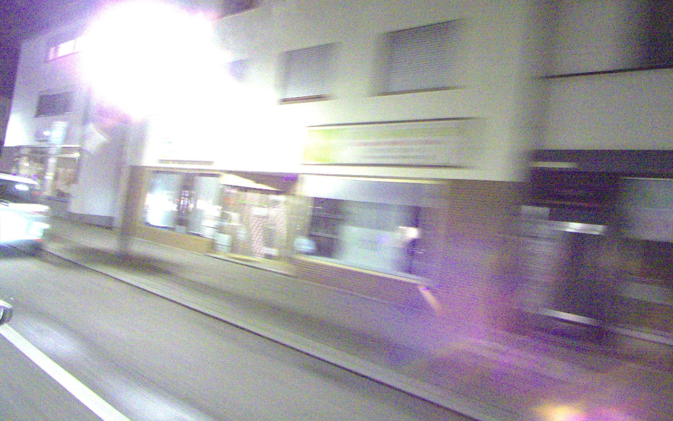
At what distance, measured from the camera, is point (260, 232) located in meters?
9.97

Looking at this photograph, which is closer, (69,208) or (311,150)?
(311,150)

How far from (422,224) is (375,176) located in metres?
5.02

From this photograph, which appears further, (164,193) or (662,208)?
(164,193)

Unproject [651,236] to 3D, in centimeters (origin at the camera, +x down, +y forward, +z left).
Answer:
(23, 517, -468)

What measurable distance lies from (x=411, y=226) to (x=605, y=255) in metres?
6.12

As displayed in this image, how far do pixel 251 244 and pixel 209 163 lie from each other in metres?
2.74

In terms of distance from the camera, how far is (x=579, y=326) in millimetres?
7004

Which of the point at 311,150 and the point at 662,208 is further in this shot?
the point at 311,150

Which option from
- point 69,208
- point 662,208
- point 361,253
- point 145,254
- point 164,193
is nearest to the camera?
point 662,208

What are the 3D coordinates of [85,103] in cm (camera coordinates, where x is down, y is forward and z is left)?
(-491, 1517, 1108)

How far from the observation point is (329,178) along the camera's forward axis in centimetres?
820

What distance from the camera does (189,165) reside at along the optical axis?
1095 cm

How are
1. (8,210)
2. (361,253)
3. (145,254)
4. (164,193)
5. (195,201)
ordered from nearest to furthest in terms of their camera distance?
(8,210) → (361,253) → (145,254) → (195,201) → (164,193)

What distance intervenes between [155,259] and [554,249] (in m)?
9.35

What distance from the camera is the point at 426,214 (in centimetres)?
1238

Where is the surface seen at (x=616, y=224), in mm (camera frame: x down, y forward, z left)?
(92, 6914, -5558)

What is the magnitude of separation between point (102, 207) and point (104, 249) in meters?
8.25

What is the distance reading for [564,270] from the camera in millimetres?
7575

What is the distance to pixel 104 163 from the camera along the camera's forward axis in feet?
51.0

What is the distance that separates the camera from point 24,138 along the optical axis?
18386 millimetres

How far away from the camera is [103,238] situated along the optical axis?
11156mm

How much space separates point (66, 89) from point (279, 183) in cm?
1390
